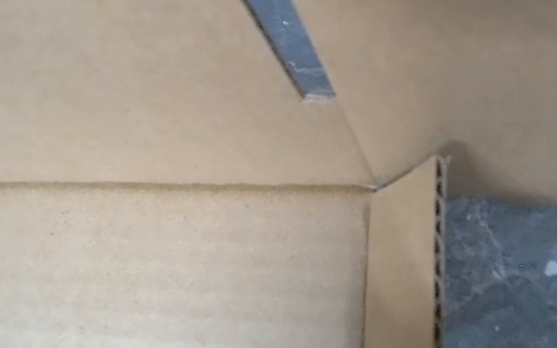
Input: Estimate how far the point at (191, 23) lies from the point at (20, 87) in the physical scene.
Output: 42 millimeters
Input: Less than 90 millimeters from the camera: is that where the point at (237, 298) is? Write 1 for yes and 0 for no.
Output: 0
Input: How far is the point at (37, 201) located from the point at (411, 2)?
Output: 133 millimeters
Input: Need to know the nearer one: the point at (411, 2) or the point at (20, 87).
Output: the point at (411, 2)
